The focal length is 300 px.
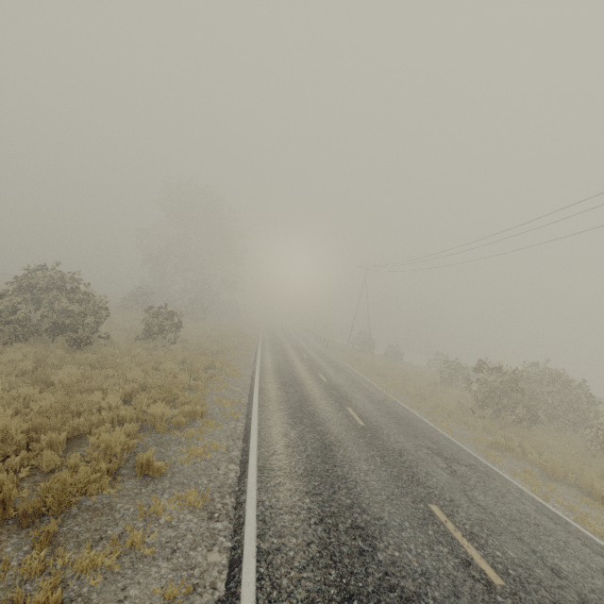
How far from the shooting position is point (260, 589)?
367 cm

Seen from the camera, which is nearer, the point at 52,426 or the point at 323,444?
the point at 52,426

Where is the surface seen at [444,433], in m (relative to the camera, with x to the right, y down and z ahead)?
(5.45, 5.02, 11.52)

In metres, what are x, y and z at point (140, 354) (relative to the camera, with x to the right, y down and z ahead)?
(-7.35, 2.38, 13.72)

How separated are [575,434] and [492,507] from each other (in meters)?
13.8

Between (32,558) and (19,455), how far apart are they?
116 inches

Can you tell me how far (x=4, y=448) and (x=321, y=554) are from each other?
604 cm

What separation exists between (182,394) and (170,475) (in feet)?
13.9

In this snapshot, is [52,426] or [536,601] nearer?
[536,601]

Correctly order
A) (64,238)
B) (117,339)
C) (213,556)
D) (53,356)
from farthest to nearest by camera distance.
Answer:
(64,238) → (117,339) → (53,356) → (213,556)

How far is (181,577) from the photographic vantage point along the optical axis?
12.5 feet

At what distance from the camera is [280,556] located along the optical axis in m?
4.20

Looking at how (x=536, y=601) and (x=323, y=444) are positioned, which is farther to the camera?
(x=323, y=444)

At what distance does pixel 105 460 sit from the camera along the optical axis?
554cm

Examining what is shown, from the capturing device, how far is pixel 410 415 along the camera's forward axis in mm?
12898

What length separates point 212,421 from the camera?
8320 millimetres

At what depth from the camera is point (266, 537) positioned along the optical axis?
4.51 m

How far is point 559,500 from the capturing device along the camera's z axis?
8070 millimetres

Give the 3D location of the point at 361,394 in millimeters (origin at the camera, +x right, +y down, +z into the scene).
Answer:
(2949, 4527, 14859)

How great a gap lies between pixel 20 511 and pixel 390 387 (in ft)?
60.2

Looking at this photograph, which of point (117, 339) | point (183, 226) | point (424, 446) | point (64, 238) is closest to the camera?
point (424, 446)

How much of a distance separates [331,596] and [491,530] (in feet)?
12.4

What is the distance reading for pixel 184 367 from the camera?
13.6 meters
